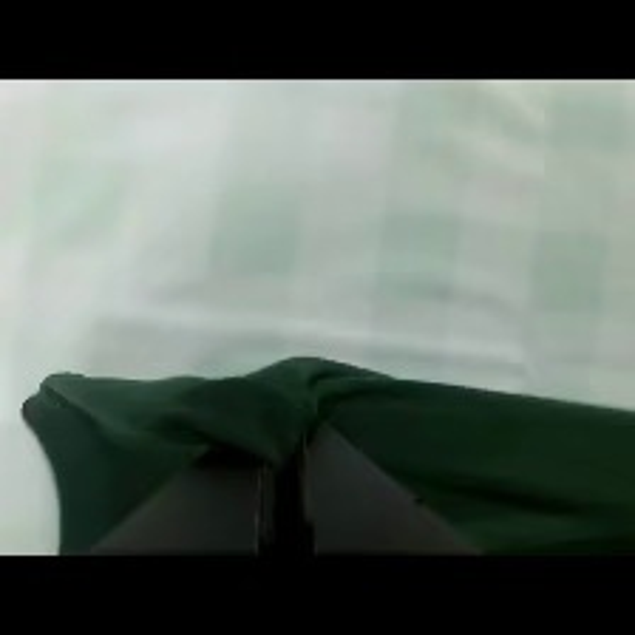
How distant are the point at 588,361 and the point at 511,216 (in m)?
0.082

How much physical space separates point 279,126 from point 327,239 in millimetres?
56

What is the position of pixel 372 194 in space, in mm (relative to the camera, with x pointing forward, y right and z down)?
(318, 36, -63)

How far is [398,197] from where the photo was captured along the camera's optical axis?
12.57 inches

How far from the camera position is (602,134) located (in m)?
0.332

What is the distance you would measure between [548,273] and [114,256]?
0.206 m

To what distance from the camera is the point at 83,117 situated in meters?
0.299

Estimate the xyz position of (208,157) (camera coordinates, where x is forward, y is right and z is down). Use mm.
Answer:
(307, -39, -77)

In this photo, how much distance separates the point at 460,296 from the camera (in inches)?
12.83

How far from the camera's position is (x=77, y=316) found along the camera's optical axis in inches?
11.93

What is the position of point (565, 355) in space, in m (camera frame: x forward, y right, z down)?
(0.335, 0.133, 0.013)

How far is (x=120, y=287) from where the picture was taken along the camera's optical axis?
1.000 feet

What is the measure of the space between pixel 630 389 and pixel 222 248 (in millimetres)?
214

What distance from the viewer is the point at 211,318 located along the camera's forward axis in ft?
1.020

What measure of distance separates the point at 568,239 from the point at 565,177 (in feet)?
0.099

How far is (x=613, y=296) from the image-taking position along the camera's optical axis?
0.337m

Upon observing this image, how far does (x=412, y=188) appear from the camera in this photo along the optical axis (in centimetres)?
32.0

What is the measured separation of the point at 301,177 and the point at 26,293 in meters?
0.133
